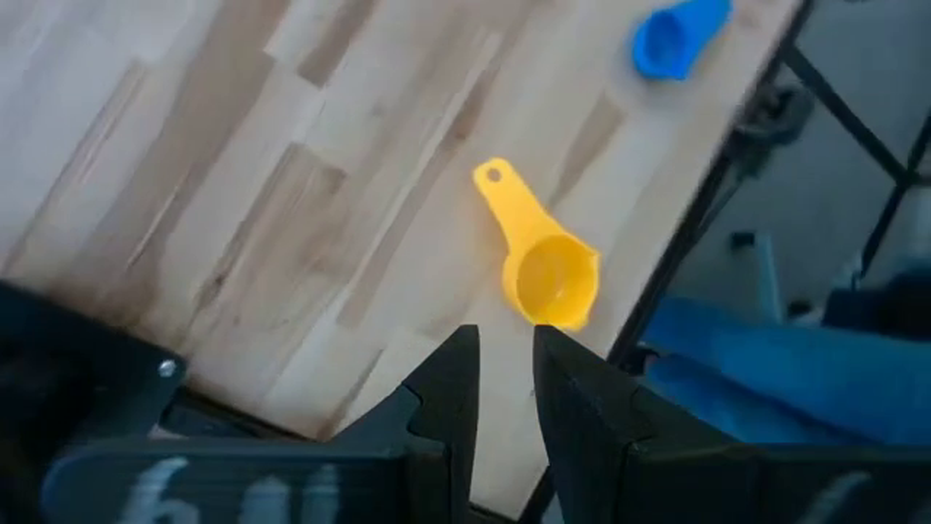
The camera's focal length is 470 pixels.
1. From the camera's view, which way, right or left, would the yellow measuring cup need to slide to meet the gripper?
Left
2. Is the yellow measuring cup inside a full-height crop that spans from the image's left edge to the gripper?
No
